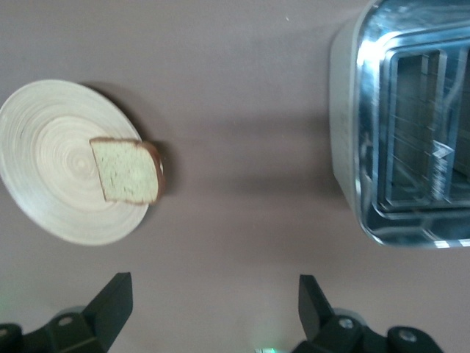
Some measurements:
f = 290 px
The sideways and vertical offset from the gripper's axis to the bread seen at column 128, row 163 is 16.2 centimeters left and 4.8 centimeters up.
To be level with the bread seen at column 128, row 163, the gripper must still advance 30.3 centimeters.
